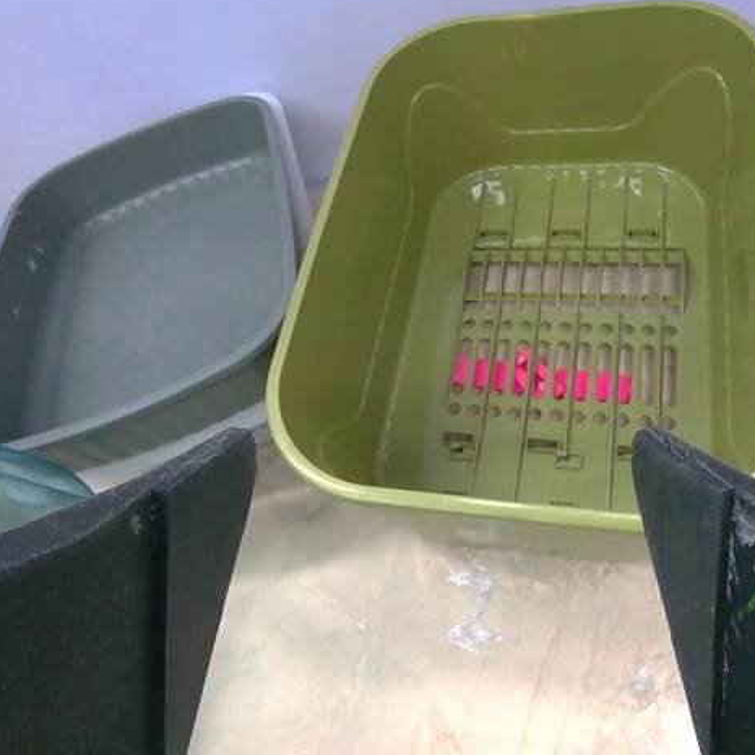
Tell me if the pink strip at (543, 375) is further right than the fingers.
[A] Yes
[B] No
A

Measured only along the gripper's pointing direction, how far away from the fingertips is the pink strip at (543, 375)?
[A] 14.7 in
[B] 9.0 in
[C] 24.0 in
B

